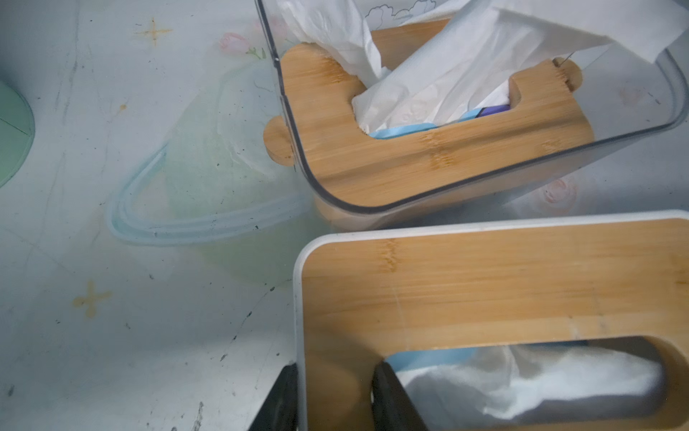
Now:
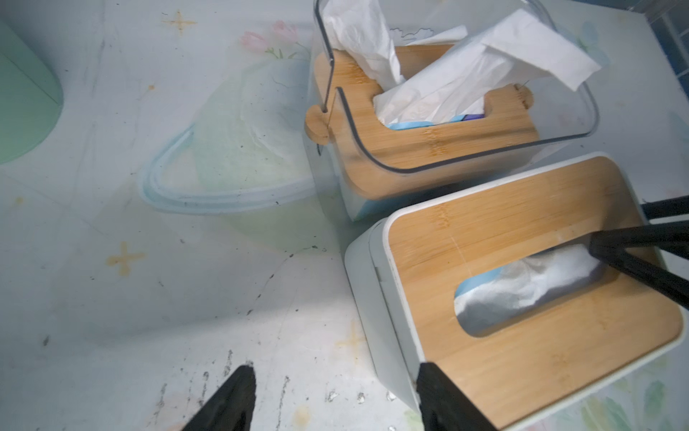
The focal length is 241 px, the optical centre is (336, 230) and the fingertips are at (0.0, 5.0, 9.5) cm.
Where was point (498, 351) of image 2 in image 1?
out of view
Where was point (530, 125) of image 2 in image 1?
[578, 113]
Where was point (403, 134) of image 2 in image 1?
[394, 143]
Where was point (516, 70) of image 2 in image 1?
[552, 41]
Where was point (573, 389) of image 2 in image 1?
out of view
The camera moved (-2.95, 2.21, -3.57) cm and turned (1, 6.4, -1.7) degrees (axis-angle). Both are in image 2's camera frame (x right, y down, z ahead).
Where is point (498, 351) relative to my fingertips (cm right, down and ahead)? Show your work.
In image 1: out of view, so can't triangulate
Depth ≈ 13.7 cm
Right of the camera ≈ 9.2 cm
Down from the camera ≈ 6.4 cm
From the fingertips = (right, down, depth) − fingertips = (9.2, 6.4, 13.7) − (0.0, 5.0, 9.5) = (9.2, 1.4, 4.2) cm
Would closing now pinch that exact spot? no
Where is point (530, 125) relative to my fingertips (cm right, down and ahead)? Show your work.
In image 1: (578, 113)
Lens distortion: small, but non-square pixels can throw off triangulation
Depth ≈ 19.4 cm
Right of the camera ≈ 15.6 cm
Down from the camera ≈ -7.9 cm
From the fingertips = (right, down, depth) − fingertips = (15.6, -7.9, 19.4) − (0.0, 5.0, 9.5) = (15.6, -12.9, 9.9) cm
Would closing now pinch that exact spot? no
